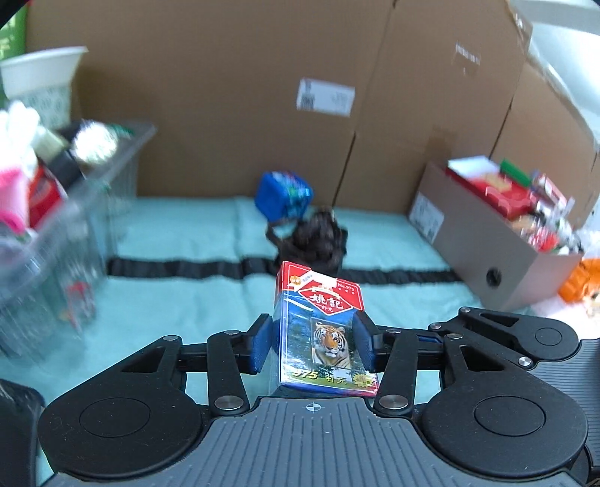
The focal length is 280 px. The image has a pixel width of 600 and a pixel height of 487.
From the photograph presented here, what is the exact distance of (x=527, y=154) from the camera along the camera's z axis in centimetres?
49.7

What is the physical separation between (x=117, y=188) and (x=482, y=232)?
45.7cm

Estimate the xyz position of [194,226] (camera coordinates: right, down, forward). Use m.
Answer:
(-0.145, -0.035, 0.329)

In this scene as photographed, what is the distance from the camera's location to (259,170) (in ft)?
1.26

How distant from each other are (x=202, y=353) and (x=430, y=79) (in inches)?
18.21

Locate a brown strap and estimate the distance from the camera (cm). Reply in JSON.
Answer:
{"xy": [319, 239], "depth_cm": 32.2}

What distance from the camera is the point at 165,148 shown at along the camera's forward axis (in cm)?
32.2

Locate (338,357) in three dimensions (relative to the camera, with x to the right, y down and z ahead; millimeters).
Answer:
(13, 50, 128)

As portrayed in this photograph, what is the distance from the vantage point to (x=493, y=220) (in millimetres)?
319

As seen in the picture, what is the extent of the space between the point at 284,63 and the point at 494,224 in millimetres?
348

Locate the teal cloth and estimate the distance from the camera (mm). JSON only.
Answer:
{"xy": [180, 306], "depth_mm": 224}

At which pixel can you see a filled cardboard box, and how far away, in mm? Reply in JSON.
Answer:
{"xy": [487, 244], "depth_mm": 333}

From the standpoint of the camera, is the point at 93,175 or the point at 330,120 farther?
the point at 330,120

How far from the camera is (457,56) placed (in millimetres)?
324

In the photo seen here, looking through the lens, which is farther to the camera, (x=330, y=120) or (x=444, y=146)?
(x=444, y=146)

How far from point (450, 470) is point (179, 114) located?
39.8 cm

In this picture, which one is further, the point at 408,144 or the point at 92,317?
the point at 408,144

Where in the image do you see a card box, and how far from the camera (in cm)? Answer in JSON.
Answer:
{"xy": [322, 330], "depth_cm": 13.8}

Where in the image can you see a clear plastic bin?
(56, 232)

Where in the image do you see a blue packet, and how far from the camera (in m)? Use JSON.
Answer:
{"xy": [283, 195], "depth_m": 0.350}

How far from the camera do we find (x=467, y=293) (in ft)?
1.16

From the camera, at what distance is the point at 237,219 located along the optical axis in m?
0.36

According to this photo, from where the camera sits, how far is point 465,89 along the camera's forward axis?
368 millimetres
